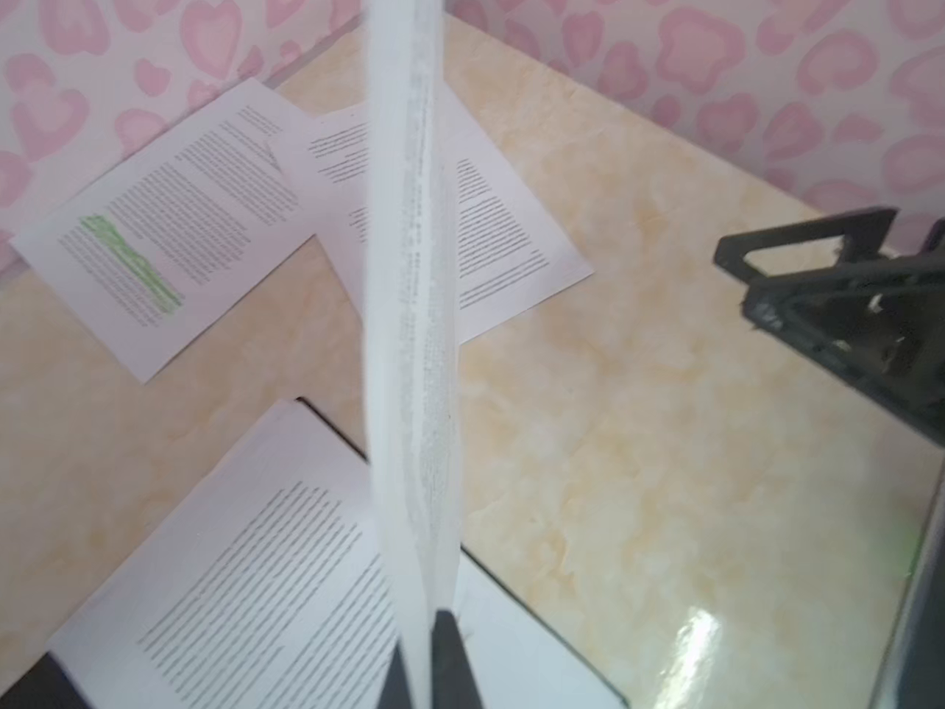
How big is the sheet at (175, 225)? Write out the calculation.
Real span ≈ 29.2 cm
Edge pixels: (75, 314), (304, 114)
Span in the image = √((304 − 75)² + (314 − 114)²) = 304 px
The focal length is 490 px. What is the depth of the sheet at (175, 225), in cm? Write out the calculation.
Depth = focal length × real span / span in the image = 490 × 29.2 / 304 = 47.1 cm
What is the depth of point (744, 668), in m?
0.322
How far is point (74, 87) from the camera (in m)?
0.437
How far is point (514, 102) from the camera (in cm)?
55.2
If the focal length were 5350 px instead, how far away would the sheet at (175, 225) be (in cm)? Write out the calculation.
Depth = focal length × real span / span in the image = 5350 × 29.2 / 304 = 513.9 cm
